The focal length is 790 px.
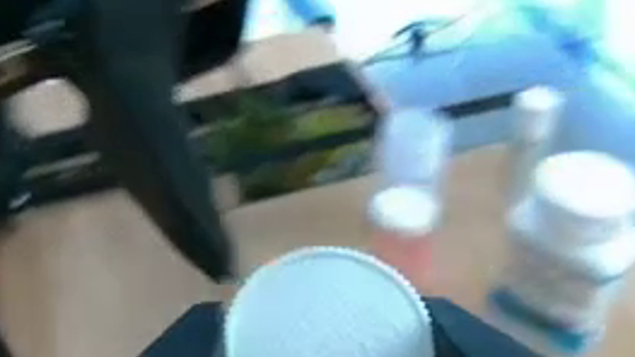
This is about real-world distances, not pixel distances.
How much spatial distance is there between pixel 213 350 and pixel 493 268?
325 mm

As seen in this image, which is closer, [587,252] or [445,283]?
[587,252]

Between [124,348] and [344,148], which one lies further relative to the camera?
[344,148]

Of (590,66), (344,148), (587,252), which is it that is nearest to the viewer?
(587,252)

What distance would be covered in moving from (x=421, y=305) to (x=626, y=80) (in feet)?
7.928

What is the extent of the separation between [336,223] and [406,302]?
12.71 inches

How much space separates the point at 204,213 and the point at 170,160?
13 millimetres

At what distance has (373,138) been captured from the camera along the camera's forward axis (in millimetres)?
584

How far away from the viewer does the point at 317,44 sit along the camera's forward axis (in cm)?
83.4

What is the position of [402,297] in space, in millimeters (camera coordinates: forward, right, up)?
(97, 10, -15)

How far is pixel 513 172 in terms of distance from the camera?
42.1 centimetres

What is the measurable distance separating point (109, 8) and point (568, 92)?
2.233 metres

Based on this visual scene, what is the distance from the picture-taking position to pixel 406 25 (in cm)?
255.8

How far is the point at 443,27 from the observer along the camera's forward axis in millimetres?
2542

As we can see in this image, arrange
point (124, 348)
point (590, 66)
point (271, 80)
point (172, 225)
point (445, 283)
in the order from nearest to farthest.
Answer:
point (172, 225) < point (445, 283) < point (124, 348) < point (271, 80) < point (590, 66)

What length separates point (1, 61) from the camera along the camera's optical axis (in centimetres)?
16.8

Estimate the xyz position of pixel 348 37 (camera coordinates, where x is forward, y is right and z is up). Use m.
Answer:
(2.483, 0.093, 0.440)

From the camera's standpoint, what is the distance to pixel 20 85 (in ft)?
0.572

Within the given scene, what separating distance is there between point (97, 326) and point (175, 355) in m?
0.485

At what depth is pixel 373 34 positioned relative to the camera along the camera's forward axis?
250.0 centimetres

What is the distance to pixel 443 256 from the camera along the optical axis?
402 mm

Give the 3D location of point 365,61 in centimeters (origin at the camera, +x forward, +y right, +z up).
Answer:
(238.7, 14.0, 35.0)

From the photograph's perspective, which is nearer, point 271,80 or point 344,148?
point 344,148
